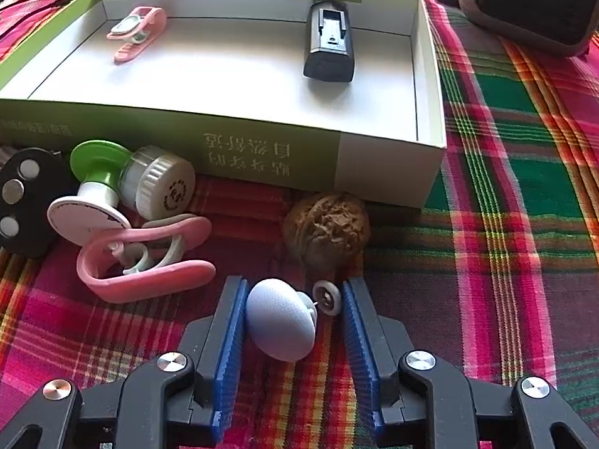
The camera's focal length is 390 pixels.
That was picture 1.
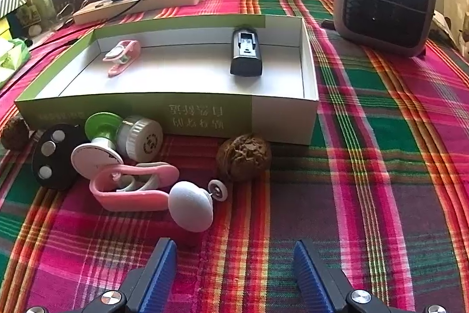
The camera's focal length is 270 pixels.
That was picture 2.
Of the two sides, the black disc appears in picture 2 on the left.
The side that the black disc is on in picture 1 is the left.
